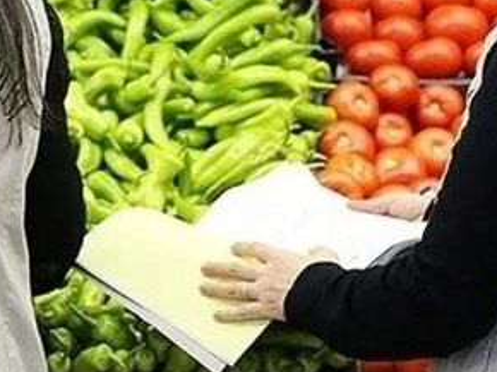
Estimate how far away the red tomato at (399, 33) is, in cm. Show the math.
Opposite edges: (375, 33), (425, 33)
True span ≈ 10.8 cm
Span in pixels = 425 - 375 = 50 px
Focal length ≈ 2020 px
Depth = focal length * true span / span in pixels = 2020 * 10.8 / 50 = 436.3 cm
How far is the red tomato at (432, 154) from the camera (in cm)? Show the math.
Opposite edges: (443, 129), (425, 177)
True span ≈ 10.2 cm
Span in pixels = sqrt((443 - 425)^2 + (177 - 129)^2) = 51 px
Depth = focal length * true span / span in pixels = 2020 * 10.2 / 51 = 404.0 cm
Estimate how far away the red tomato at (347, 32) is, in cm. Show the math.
Opposite edges: (322, 29), (373, 29)
True span ≈ 11.2 cm
Span in pixels = 373 - 322 = 51 px
Depth = focal length * true span / span in pixels = 2020 * 11.2 / 51 = 443.6 cm
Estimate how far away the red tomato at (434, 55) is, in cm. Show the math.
Opposite edges: (404, 57), (465, 57)
True span ≈ 12.9 cm
Span in pixels = 465 - 404 = 61 px
Depth = focal length * true span / span in pixels = 2020 * 12.9 / 61 = 427.2 cm
